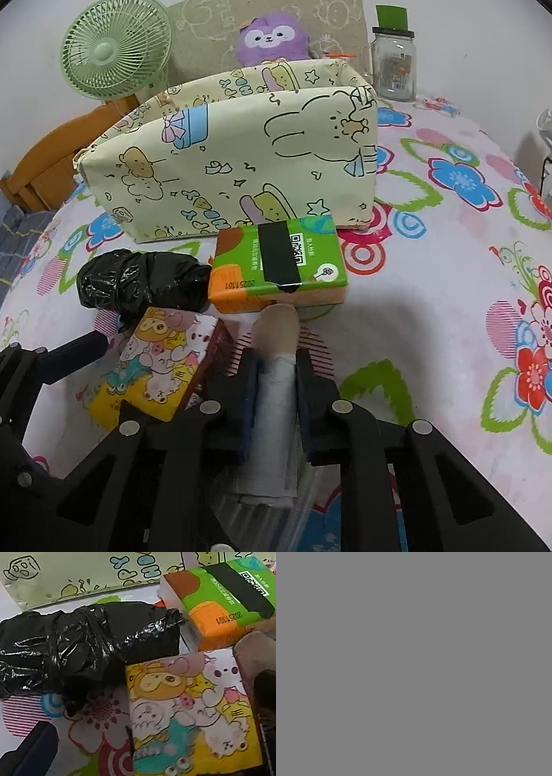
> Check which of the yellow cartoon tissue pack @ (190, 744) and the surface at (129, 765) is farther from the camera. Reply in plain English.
It's the surface at (129, 765).
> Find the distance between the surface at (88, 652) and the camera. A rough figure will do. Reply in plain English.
The surface at (88, 652) sits about 12 cm away.
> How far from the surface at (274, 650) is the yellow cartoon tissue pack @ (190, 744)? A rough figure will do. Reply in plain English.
About 7 cm.
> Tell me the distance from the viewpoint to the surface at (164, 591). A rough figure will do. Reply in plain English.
Close to 16 cm.
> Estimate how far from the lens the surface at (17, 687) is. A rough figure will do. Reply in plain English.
The depth is 12 cm.
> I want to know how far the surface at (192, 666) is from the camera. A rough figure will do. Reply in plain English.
The depth is 11 cm.
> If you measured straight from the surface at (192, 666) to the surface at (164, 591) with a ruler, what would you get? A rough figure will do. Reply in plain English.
Best guess: 7 cm.
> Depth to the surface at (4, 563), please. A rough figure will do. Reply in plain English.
13 cm from the camera.
